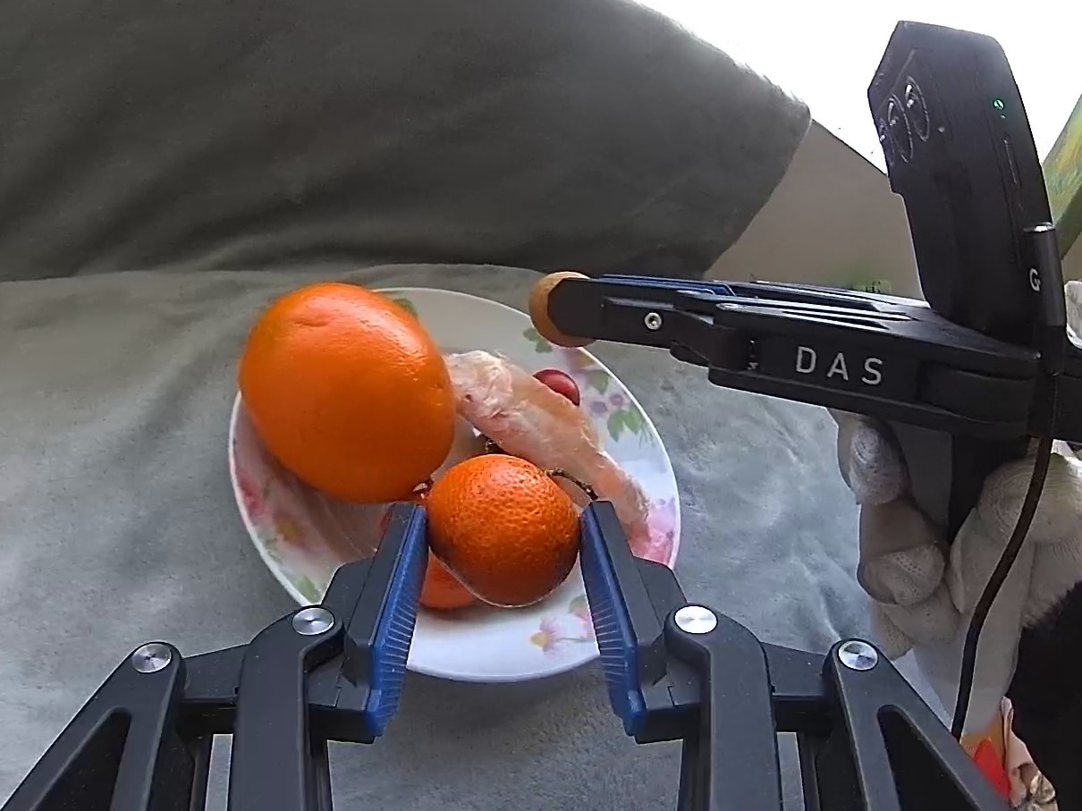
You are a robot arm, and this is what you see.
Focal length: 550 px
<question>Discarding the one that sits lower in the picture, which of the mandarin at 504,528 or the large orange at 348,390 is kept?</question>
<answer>The large orange.</answer>
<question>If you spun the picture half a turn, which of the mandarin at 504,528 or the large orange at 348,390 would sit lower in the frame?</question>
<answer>The large orange.</answer>
